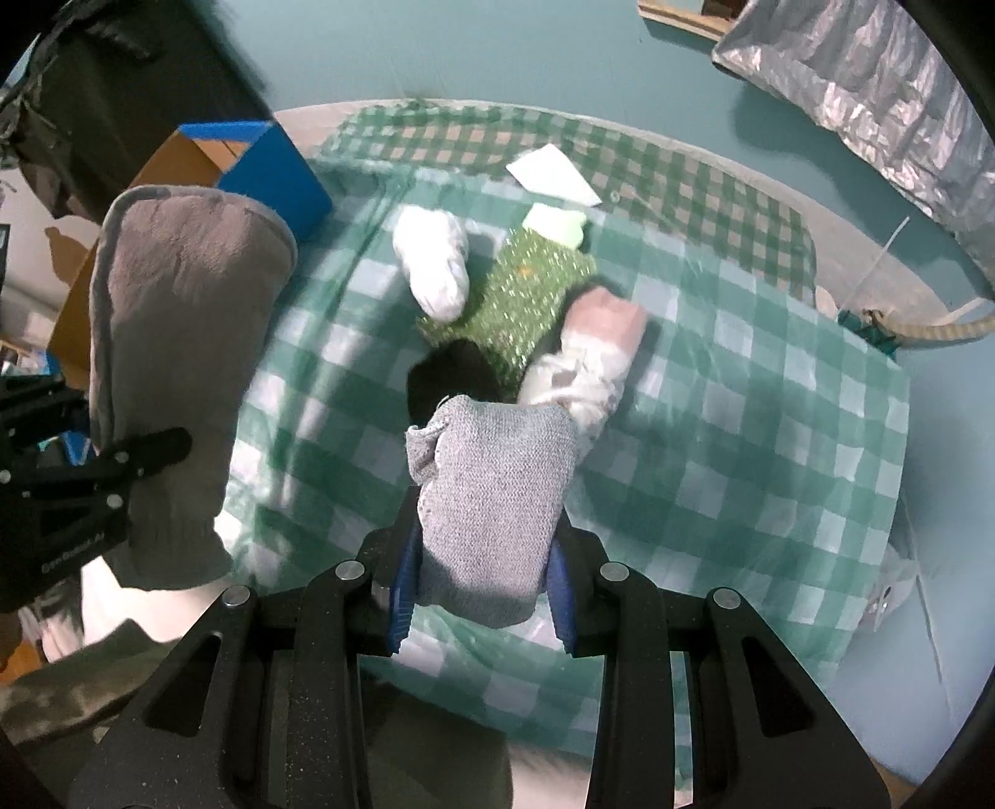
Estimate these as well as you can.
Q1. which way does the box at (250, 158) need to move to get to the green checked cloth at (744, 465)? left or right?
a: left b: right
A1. b

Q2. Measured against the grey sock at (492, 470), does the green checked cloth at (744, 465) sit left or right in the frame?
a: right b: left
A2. a

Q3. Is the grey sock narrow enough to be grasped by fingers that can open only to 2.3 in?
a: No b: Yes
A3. b

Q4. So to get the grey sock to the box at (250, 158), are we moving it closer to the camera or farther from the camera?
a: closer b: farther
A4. b

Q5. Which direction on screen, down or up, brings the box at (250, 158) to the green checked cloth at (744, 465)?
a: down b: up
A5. a

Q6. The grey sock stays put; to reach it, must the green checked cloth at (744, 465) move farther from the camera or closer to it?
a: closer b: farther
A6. a

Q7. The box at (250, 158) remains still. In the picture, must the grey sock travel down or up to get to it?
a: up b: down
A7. a

